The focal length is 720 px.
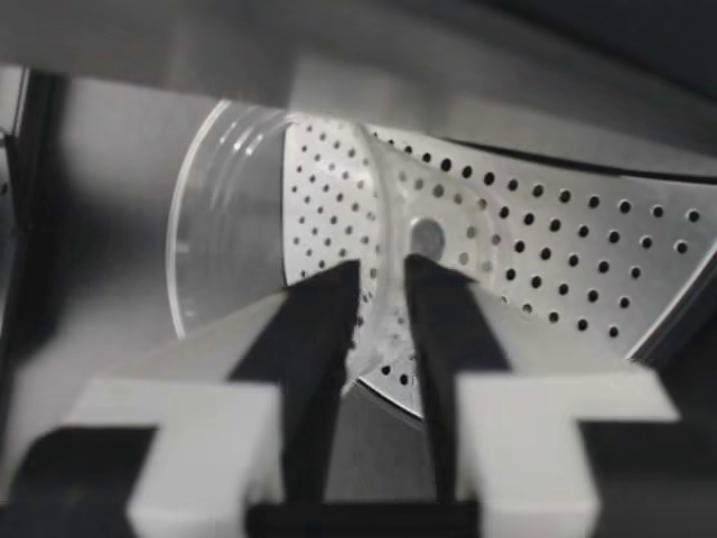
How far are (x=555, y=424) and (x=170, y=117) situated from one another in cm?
40.6

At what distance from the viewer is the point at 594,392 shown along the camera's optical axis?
6.7 centimetres

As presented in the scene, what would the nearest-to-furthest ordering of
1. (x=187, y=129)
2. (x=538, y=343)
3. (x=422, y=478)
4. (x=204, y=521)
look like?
(x=204, y=521)
(x=538, y=343)
(x=422, y=478)
(x=187, y=129)

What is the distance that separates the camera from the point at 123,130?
1.553 ft

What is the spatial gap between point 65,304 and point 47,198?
92 mm

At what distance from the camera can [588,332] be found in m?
0.20

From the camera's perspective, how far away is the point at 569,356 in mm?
74

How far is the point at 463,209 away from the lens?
0.749ft

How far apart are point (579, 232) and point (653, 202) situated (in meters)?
0.02

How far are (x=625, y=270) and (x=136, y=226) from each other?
0.34 meters

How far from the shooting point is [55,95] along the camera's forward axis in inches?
21.92

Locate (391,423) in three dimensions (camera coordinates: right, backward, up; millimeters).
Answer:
(15, -295, -59)

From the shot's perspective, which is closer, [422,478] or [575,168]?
[575,168]

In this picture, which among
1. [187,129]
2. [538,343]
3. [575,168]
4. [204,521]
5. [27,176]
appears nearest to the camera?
[204,521]

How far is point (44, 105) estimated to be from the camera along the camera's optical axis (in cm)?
55.7

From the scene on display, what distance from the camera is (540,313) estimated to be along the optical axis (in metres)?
0.21

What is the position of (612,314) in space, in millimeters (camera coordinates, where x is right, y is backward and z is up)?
(71, -197, -10)

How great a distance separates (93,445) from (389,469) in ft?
0.80

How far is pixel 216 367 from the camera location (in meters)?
0.07

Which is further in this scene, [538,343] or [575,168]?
[575,168]

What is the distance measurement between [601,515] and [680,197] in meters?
0.15

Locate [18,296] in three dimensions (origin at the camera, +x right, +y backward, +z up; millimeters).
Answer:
(-267, -565, -14)

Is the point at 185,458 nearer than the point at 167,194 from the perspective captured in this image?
Yes
